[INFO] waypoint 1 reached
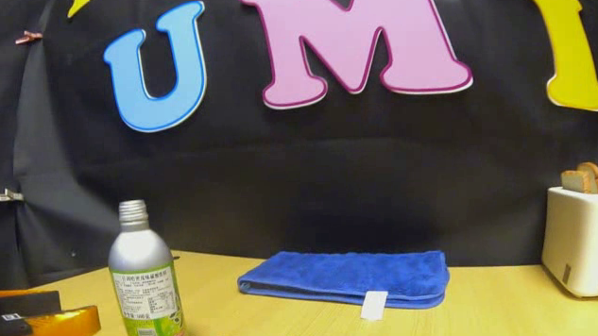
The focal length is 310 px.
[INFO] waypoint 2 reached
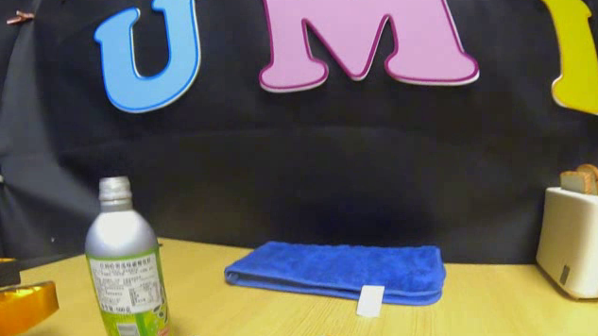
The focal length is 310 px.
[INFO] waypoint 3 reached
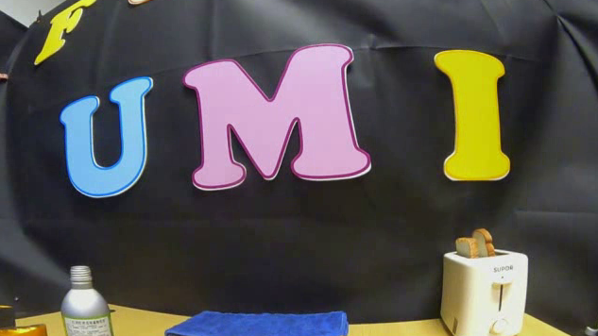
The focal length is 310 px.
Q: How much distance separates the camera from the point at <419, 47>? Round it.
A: The depth is 23 in.
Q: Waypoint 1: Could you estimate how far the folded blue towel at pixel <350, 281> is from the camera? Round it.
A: It's about 19 in away.
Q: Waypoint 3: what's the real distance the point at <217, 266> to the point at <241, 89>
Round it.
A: Around 18 in.
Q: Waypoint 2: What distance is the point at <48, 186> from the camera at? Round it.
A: Looks like 29 in.
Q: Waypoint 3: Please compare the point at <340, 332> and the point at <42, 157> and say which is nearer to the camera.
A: The point at <340, 332>, it seems.
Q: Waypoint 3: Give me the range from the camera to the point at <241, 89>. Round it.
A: The depth is 25 in.
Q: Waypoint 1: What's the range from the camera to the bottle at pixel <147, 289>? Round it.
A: It's 9 in away.
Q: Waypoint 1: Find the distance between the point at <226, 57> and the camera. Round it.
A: It's 23 in away.
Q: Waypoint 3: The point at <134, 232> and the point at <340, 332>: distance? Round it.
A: 22 in or so.
